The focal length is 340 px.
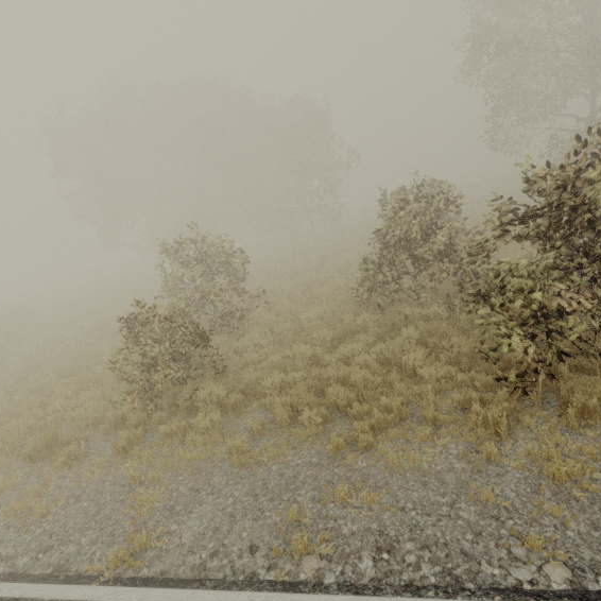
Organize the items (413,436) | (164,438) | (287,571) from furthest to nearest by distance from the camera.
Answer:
(164,438) > (413,436) > (287,571)

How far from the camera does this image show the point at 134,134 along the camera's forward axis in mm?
32656

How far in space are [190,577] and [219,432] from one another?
266 cm

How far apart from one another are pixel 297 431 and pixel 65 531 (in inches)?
148

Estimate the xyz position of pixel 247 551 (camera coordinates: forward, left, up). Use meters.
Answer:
(3.93, 0.63, -3.01)

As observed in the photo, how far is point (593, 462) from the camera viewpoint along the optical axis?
13.6ft

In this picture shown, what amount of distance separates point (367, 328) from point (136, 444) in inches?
244

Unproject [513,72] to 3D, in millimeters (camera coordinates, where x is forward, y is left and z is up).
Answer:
(22445, -13363, 14300)

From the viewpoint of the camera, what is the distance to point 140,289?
995 inches

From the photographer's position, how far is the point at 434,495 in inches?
164

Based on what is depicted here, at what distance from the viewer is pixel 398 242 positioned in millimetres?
9406

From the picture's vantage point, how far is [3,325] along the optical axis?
701 inches

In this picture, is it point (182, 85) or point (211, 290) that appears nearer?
point (211, 290)

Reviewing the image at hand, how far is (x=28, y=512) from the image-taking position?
5.22 m

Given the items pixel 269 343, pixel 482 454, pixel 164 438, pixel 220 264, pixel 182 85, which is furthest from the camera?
pixel 182 85

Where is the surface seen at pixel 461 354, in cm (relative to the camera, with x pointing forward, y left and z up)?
(678, -317, -107)

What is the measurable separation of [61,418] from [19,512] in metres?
3.71

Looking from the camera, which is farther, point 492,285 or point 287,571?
point 492,285

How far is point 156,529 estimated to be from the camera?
178 inches

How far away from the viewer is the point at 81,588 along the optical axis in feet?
12.3

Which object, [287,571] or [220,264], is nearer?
[287,571]

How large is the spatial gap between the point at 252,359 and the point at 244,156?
90.1 feet
